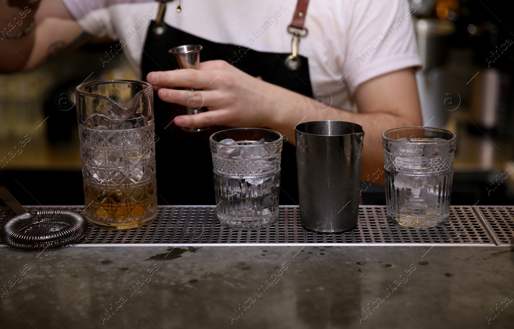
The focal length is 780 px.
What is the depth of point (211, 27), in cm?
110.1
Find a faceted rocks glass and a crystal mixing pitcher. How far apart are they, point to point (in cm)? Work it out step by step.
Faceted rocks glass: pixel (246, 176), depth ≈ 82.4 cm
Crystal mixing pitcher: pixel (117, 152), depth ≈ 82.7 cm
Difference across the image ≈ 13.9 cm
Depth difference = 82.7 - 82.4 = 0.3 cm
Straight-line distance = √(difference across the image² + depth difference²) = √(13.9² + 0.3²) = 13.9 cm
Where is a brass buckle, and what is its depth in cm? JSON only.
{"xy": [294, 46], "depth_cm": 108.2}
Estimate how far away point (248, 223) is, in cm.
84.4
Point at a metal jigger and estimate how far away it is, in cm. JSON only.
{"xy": [189, 62], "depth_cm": 90.2}
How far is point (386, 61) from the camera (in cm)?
106.0
